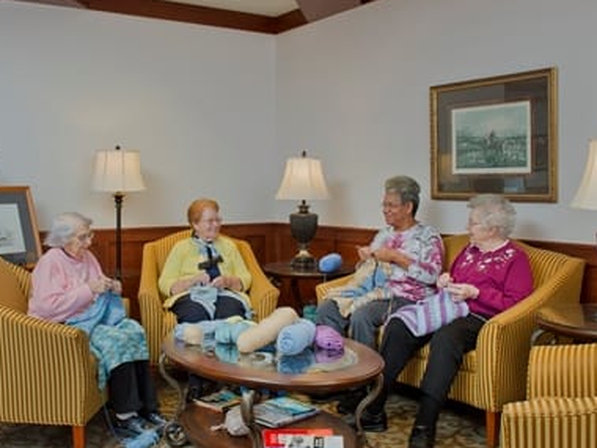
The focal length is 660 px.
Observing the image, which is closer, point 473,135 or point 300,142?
point 473,135

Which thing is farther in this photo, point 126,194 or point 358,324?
point 126,194

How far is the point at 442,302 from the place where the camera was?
3408 mm

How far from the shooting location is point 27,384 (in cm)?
284

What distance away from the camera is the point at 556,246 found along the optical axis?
3.85m

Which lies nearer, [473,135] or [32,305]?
[32,305]

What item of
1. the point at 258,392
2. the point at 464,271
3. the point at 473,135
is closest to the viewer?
the point at 258,392

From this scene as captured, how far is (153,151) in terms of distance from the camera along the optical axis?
5.16 meters

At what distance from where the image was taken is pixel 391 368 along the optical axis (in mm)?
3372

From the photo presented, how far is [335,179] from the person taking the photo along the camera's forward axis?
5.18m

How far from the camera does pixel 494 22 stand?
4078mm

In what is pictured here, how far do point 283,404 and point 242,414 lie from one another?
0.38 m

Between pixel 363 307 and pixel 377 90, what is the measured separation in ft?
5.99

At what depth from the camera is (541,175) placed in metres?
3.90

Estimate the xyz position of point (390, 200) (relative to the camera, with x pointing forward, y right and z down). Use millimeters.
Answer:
(3906, 530, -140)

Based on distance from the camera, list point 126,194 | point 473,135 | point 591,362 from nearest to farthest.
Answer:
1. point 591,362
2. point 473,135
3. point 126,194

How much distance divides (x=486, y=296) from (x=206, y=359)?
4.86ft

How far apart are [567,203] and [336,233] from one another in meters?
1.84

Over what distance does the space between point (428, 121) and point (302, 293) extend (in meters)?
1.73

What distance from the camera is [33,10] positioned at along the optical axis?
457 cm

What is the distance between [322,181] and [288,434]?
2291 millimetres

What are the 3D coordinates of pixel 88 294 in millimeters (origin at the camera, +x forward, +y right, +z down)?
(3207, -1037, 350)

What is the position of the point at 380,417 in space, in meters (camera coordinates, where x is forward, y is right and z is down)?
(3.40, 0.41, 0.96)
